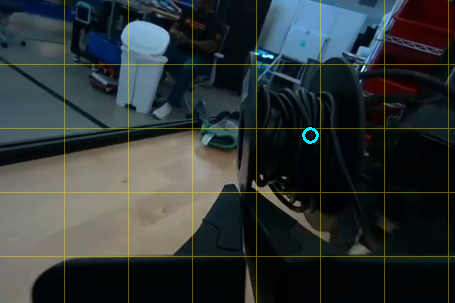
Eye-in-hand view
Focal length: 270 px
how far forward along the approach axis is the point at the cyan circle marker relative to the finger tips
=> about 9 mm
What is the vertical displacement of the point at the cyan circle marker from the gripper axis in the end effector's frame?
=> up by 25 mm
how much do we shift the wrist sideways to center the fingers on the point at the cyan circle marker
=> right by 27 mm
